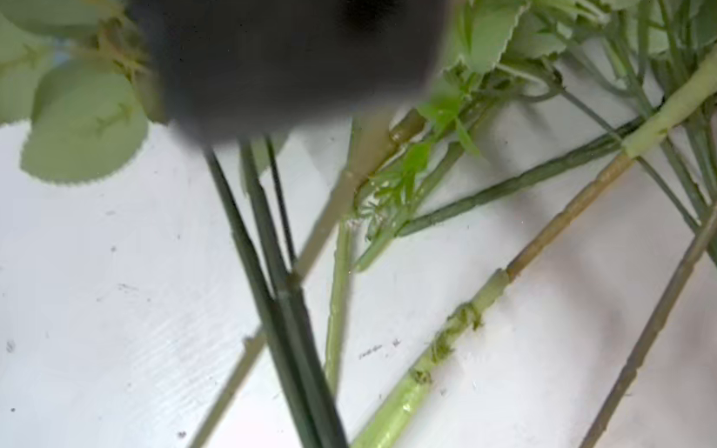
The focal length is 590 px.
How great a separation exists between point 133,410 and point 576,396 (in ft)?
0.60

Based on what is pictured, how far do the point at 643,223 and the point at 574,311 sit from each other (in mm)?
43

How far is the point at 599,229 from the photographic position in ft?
0.74

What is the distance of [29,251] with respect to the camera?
0.29 m

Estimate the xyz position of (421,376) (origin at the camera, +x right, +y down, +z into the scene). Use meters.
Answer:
(0.023, 0.052, 0.212)

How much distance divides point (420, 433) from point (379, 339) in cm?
3.8

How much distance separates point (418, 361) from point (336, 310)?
42mm

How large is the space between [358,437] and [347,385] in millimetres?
19

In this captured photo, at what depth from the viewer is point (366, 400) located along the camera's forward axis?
9.24 inches

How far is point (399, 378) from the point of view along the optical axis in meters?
0.23

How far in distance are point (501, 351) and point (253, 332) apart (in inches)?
4.06

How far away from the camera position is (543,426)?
0.22m

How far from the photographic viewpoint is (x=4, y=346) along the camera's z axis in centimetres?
27.9

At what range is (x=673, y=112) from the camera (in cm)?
17.0

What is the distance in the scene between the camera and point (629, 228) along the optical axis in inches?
8.77

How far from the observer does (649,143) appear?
0.579 ft

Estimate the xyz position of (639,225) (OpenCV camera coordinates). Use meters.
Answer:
(0.111, 0.001, 0.222)

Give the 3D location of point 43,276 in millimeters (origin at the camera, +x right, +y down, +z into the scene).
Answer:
(-144, 23, 281)
